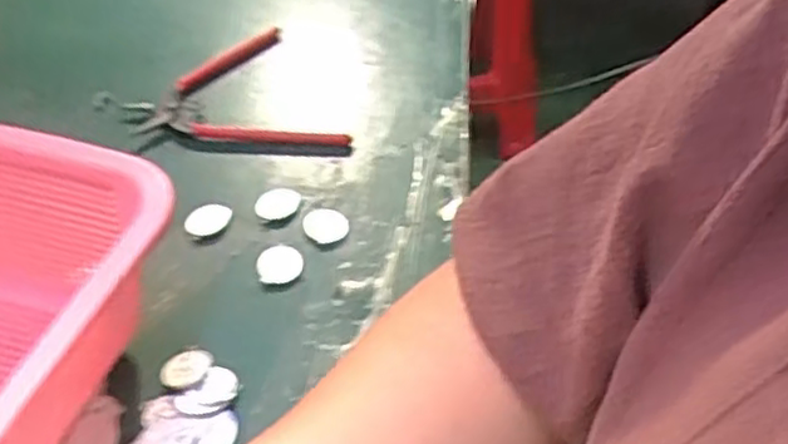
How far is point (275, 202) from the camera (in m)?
0.48
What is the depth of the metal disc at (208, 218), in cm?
47.1
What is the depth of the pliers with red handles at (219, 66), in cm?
56.2
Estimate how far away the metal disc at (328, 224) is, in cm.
46.9
